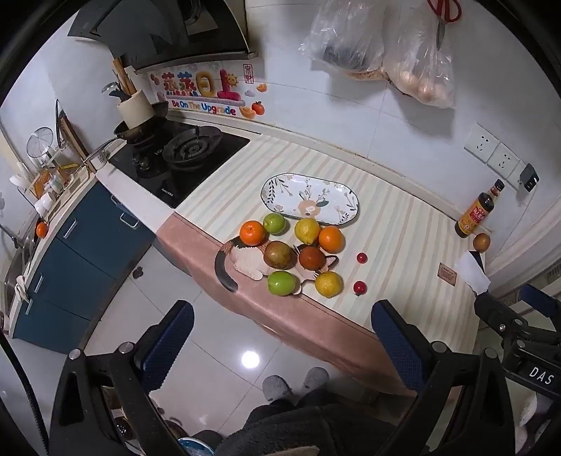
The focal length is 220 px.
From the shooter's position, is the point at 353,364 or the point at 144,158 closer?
the point at 353,364

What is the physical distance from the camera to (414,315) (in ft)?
1.427

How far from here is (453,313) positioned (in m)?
0.422

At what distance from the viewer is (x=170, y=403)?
88.6 centimetres

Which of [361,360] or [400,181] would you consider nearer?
[361,360]

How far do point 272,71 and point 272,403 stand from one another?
1381 millimetres

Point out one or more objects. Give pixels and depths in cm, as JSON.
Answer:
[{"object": "grey tiled floor", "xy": [196, 336], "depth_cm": 111.9}]

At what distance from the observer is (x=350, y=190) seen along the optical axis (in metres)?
0.597

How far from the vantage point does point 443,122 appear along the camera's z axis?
391mm

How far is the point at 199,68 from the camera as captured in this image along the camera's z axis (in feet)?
2.137

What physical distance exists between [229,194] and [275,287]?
33.8 cm

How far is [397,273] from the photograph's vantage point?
1.622ft

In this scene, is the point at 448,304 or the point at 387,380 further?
the point at 448,304

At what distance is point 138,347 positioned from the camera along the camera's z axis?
6.7 cm

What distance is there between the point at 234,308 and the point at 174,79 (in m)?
1.084

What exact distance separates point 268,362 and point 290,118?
1182 mm

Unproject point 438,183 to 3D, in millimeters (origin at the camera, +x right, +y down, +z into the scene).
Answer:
(501, -177, 543)

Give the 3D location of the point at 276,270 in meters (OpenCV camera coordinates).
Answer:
(-0.014, 0.077, 0.509)
